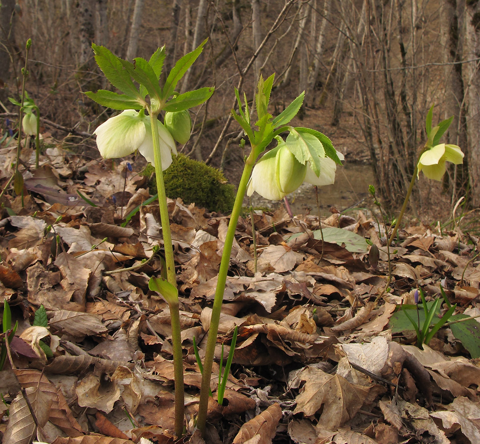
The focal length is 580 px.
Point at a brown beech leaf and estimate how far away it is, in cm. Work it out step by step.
Pixel: (82, 364)
Edge pixels: (45, 367), (134, 363)
Size in the image = √((134 - 45)² + (367 - 363)²) = 89 px
Actual size ≈ 7.1 cm
Depth = focal length × actual size / size in the image = 580 × 7.1 / 89 = 46.3 cm
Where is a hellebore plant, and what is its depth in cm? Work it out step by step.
Pixel: (151, 146)
Edge pixels: (137, 57), (180, 434)
Size in the image = √((180 - 137)² + (434 - 57)²) = 379 px
Actual size ≈ 25.7 cm
Depth = focal length × actual size / size in the image = 580 × 25.7 / 379 = 39.3 cm
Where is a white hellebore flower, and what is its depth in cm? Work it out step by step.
Pixel: (287, 174)
Edge pixels: (250, 179), (342, 158)
Size in the image = √((342 - 250)² + (179 - 158)²) = 94 px
Actual size ≈ 6.4 cm
Depth = focal length × actual size / size in the image = 580 × 6.4 / 94 = 39.5 cm
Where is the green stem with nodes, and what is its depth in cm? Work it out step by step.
Pixel: (171, 279)
Edge pixels: (150, 109), (181, 435)
Size in the image = √((181 - 150)² + (435 - 109)²) = 327 px
Actual size ≈ 21.6 cm
Depth = focal length × actual size / size in the image = 580 × 21.6 / 327 = 38.3 cm
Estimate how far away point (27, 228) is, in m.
0.662
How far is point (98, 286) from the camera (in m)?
0.581
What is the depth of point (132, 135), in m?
0.404
